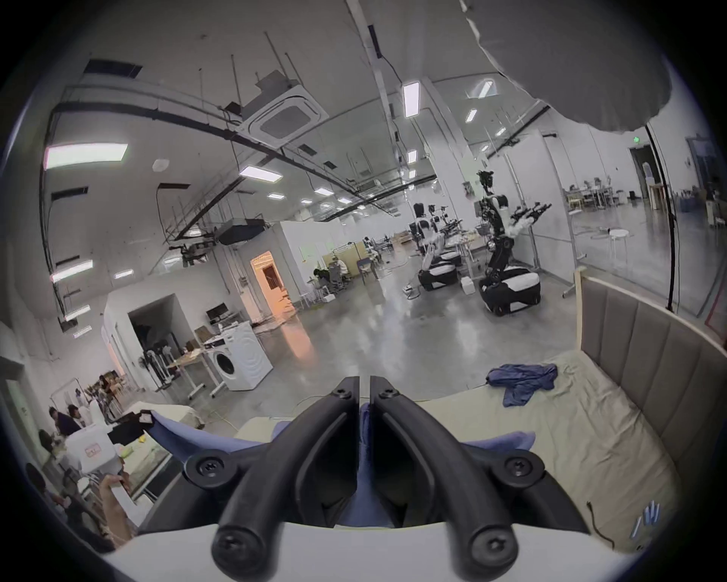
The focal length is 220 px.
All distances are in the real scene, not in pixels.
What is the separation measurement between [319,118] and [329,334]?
355.2 centimetres

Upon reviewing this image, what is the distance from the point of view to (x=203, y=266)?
20.862 ft

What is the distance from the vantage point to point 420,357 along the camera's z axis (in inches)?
81.10

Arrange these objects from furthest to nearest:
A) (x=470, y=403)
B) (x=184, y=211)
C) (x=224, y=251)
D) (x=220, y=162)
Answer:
(x=224, y=251)
(x=184, y=211)
(x=220, y=162)
(x=470, y=403)

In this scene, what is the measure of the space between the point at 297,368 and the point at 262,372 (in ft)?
1.790

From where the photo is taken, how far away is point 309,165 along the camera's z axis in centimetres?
542.3

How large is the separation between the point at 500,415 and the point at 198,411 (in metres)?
3.585

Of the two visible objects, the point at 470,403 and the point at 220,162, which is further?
the point at 220,162

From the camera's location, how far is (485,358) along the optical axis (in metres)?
1.587

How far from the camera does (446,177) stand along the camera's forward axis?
4.932 m

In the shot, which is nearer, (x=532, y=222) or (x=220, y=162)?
(x=532, y=222)

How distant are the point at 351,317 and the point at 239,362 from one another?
2291mm

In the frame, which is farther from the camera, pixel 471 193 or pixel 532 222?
pixel 471 193

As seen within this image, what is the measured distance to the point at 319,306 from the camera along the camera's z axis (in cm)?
627.1

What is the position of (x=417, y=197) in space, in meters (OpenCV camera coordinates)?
(1.810, -3.132, 6.619)

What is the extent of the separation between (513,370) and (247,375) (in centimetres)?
294.2

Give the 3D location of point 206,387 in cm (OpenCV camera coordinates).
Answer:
(-289.7, 176.4, 302.2)

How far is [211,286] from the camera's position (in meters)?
6.542

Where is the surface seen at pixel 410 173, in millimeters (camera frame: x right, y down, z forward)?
(1625, -4078, 6625)

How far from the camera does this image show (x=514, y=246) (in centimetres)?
316.8

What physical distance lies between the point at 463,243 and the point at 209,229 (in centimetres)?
774.8

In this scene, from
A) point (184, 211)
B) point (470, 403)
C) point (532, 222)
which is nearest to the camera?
point (470, 403)

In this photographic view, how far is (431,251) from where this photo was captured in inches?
146.45
